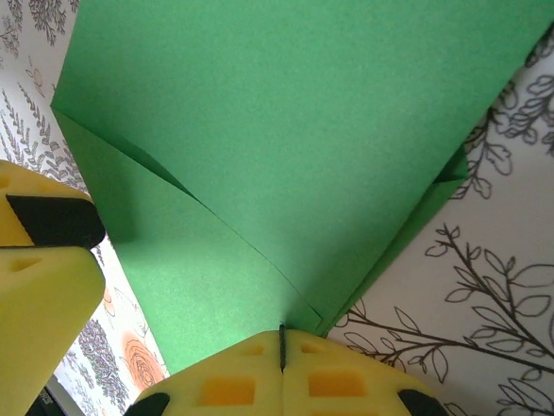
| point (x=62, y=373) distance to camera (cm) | 28.8 |
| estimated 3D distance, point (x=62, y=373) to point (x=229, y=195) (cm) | 29.0 |
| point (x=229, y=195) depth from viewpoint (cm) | 8.5 |
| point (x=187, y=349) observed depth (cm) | 11.9 |
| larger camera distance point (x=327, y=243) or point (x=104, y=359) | point (x=104, y=359) |
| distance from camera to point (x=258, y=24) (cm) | 6.6 |
